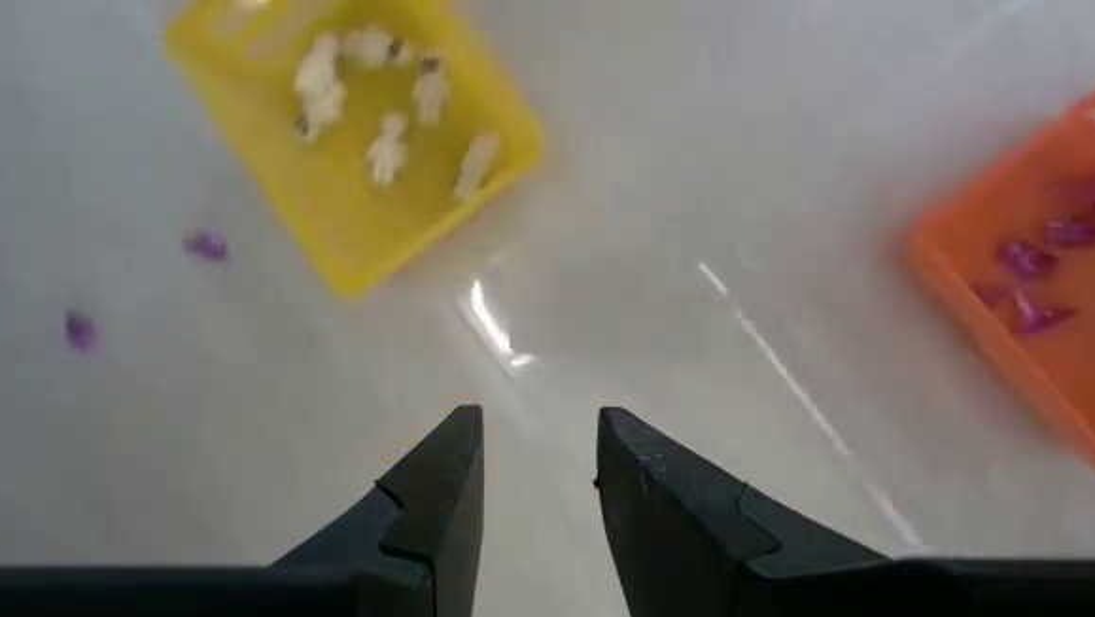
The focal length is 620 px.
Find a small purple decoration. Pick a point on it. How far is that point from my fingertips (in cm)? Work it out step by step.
Where the fingertips would meet: pixel (554, 441), depth ≈ 10.9 cm
Small purple decoration: pixel (1031, 264), depth ≈ 27.1 cm
Forward = object depth − fingertip depth = 27.1 − 10.9 = 16.2 cm
Right of the fingertips ≈ 22.8 cm
Down from the fingertips ≈ -5.1 cm
Total distance = √(forward² + right² + down²) = √(16.2² + 22.8² + (-5.1)²) = 28.4 cm
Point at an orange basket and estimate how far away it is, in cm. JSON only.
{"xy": [993, 224], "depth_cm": 27.2}
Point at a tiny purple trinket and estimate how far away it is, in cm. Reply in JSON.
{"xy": [1039, 318], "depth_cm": 27.2}
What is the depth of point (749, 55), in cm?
28.5
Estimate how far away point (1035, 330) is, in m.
0.273
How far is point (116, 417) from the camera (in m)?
0.361
